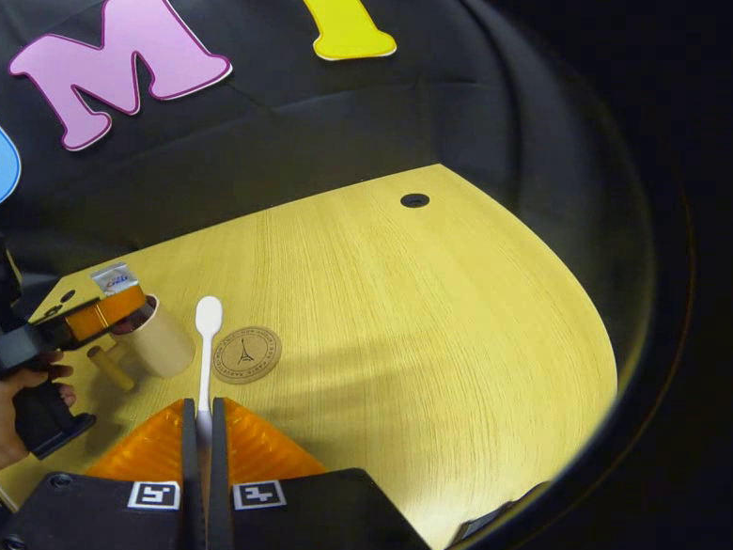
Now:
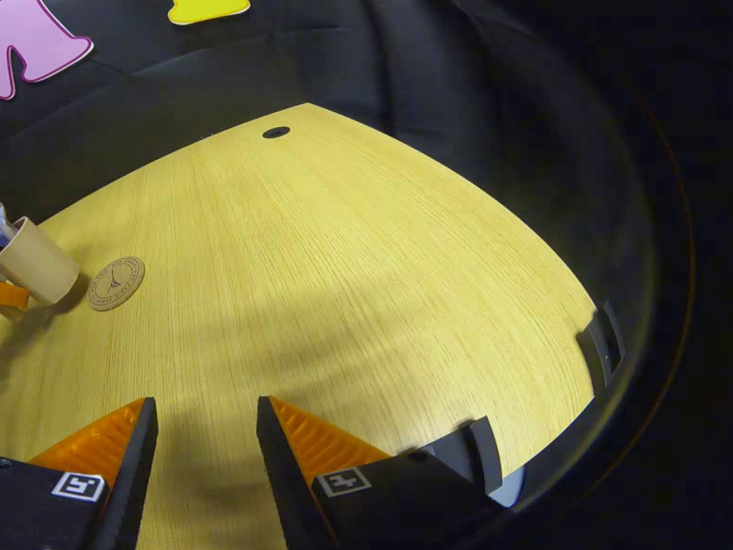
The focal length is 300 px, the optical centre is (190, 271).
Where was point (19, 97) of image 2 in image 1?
[144, 114]
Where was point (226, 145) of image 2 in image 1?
[363, 205]
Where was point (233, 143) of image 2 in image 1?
[370, 204]
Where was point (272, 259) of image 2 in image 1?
[421, 365]
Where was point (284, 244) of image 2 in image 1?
[433, 350]
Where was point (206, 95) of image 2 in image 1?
[346, 143]
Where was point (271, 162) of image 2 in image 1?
[415, 241]
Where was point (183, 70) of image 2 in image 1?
[327, 112]
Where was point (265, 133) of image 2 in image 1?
[403, 199]
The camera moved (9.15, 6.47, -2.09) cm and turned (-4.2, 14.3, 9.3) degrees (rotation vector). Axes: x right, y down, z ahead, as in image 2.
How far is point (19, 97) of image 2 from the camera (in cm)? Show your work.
In image 1: (144, 114)
Lens distortion: too large to triangulate
Depth by eye ≈ 41.9 cm
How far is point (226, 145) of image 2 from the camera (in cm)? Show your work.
In image 1: (363, 205)
Lens distortion: too large to triangulate
Depth by eye ≈ 52.9 cm
